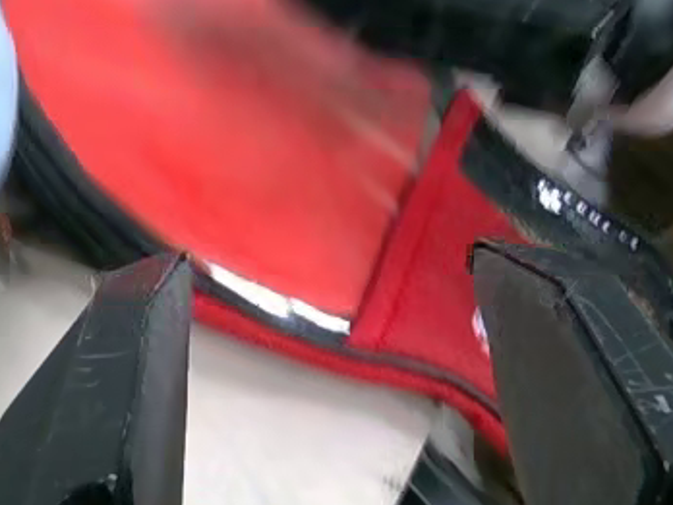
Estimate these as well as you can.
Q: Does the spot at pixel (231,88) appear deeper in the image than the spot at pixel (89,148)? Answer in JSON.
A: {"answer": true}
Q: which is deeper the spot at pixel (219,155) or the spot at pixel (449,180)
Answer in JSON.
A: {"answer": "spot at pixel (449,180)"}
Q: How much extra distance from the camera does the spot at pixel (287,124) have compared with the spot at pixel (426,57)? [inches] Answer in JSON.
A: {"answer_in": 1.9}
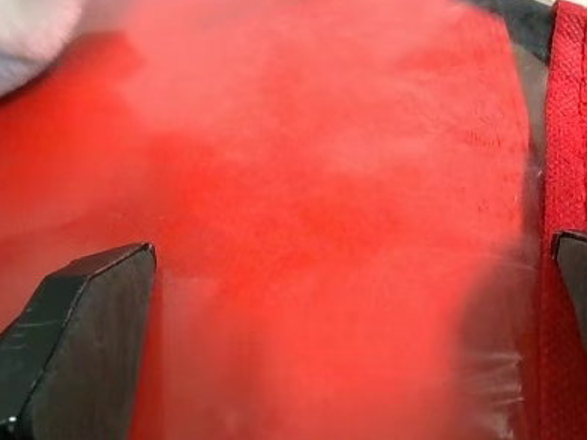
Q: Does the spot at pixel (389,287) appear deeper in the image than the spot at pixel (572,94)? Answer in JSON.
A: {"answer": false}
